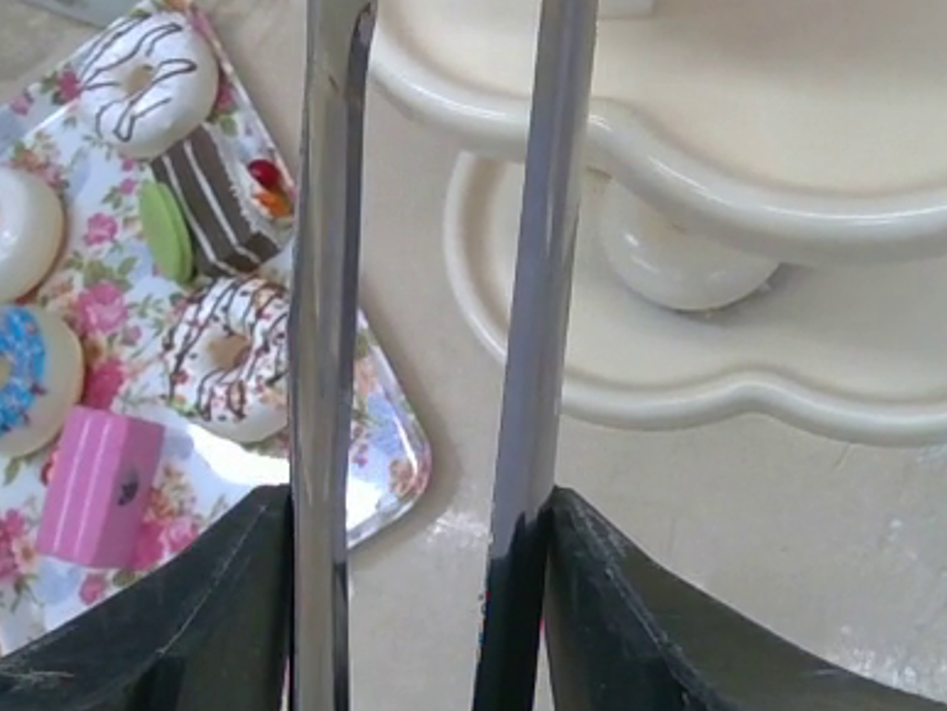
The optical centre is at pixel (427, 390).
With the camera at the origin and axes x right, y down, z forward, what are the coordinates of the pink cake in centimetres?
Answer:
-13.6, 3.2, 40.6
